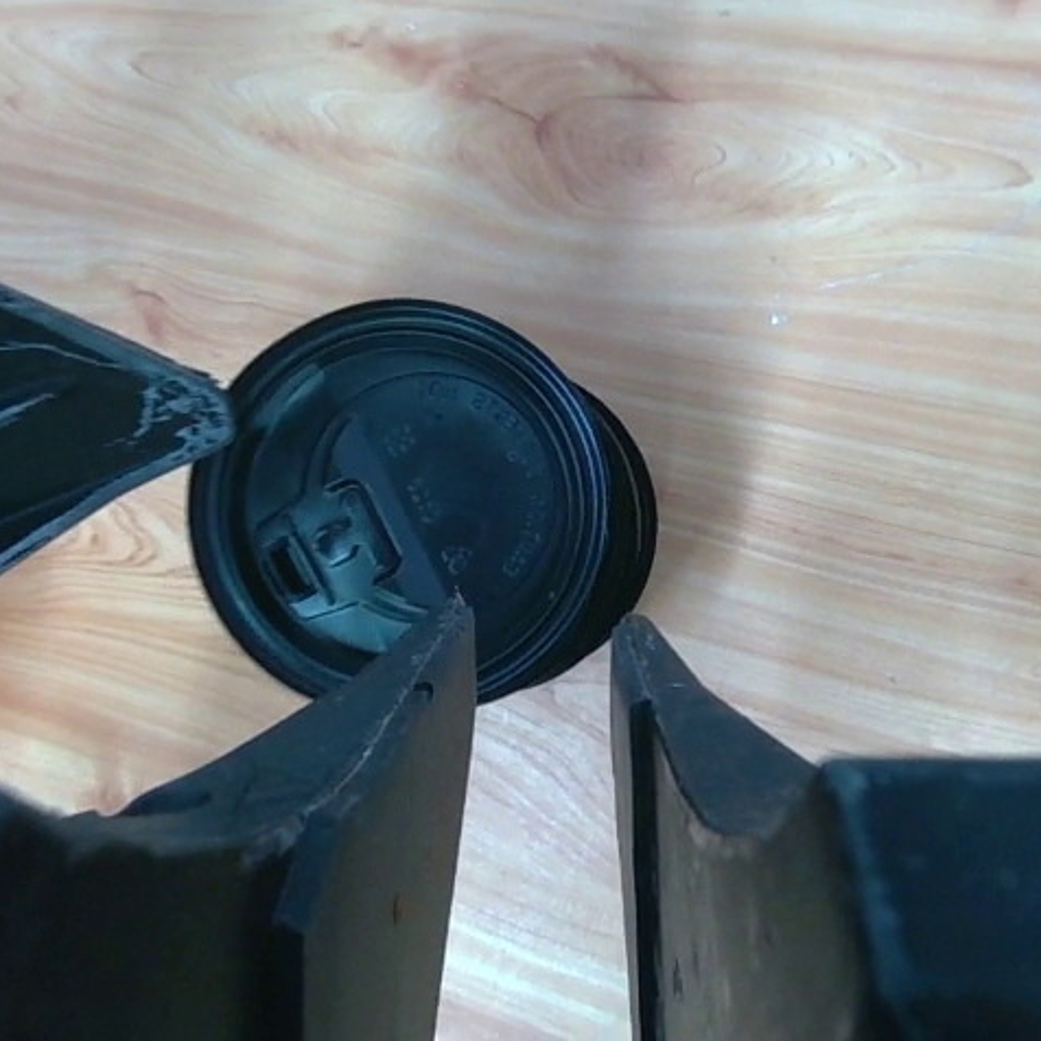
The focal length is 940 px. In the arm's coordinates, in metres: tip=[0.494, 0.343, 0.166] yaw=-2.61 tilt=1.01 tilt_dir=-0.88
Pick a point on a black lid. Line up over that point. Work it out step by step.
Black lid: pixel (427, 477)
Going straight down, the gripper lands at: (681, 621)
Error right in the picture ≈ -0.046 m
Error up in the picture ≈ 0.034 m
Picture right, in the arm's axes = (cos(yaw), sin(yaw)) = (cos(-2.61), sin(-2.61)) = (-0.862, -0.507)
Picture up, in the arm's axes = (-sin(yaw), cos(yaw)) = (0.507, -0.862)
Move = error right × picture right + error up × picture up = -0.046 × (-0.862, -0.507) + 0.034 × (0.507, -0.862) = (0.057, -0.006) m
Goal = tip + move = (0.494, 0.343) + (0.057, -0.006) = (0.551, 0.337) m
Distance to move = √(0.057² + (-0.006)²) = 0.057 m
Lined up already (within 0.02 m)? 0.057 ≥ 0.02, so no
